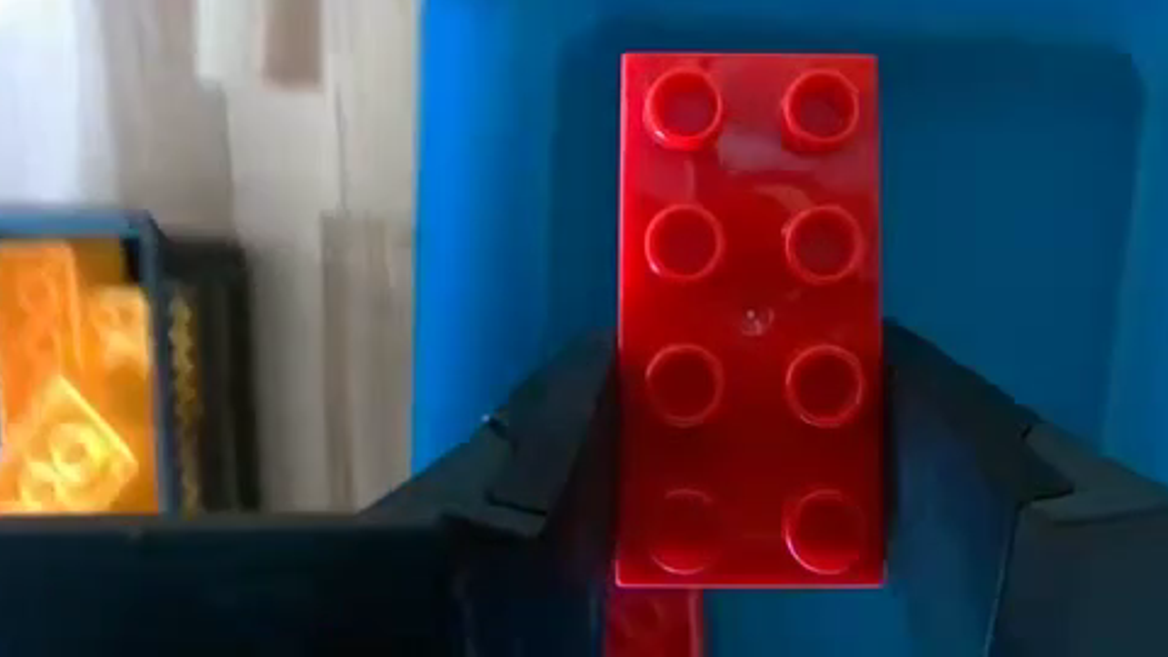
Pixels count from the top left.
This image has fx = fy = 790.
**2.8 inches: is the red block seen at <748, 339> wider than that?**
no

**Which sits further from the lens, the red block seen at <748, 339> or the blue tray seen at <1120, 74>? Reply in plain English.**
Looking at the blue tray seen at <1120, 74> and the red block seen at <748, 339>, the one further back is the blue tray.

